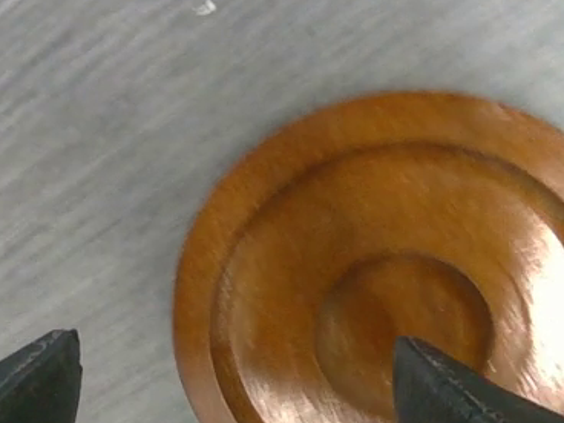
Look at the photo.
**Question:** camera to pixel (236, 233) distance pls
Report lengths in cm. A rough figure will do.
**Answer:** 16 cm

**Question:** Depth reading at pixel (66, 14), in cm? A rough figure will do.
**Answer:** 16 cm

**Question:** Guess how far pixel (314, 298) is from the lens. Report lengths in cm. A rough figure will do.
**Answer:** 16 cm

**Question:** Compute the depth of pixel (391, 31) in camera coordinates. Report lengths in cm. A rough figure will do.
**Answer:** 15 cm

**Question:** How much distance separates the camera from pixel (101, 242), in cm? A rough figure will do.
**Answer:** 17 cm

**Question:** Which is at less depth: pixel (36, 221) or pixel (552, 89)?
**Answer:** pixel (552, 89)

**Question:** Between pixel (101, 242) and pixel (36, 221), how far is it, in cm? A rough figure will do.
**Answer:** 2 cm

